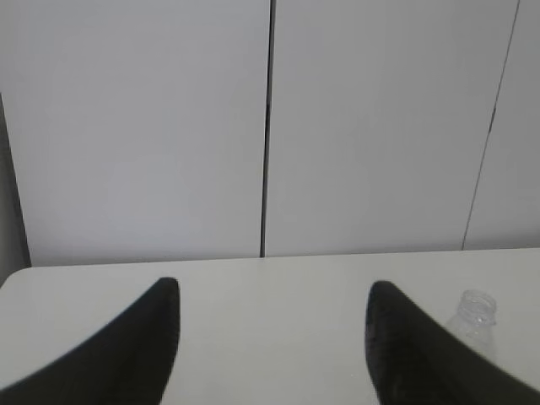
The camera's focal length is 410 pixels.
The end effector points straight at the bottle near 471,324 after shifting 184 millimetres to the right and 186 millimetres down.
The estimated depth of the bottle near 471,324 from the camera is 390 millimetres.
